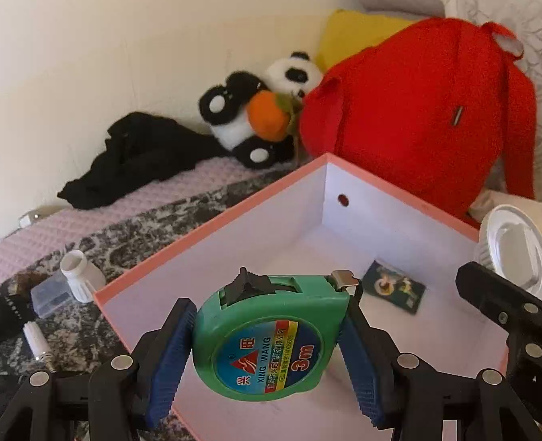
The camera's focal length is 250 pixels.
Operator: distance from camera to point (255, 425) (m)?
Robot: 0.220 metres
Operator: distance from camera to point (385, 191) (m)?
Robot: 0.328 metres
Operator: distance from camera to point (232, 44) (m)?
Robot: 0.575 metres
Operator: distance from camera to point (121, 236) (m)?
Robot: 0.431 metres
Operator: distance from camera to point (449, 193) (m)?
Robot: 0.346 metres
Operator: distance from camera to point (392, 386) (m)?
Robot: 0.062 metres
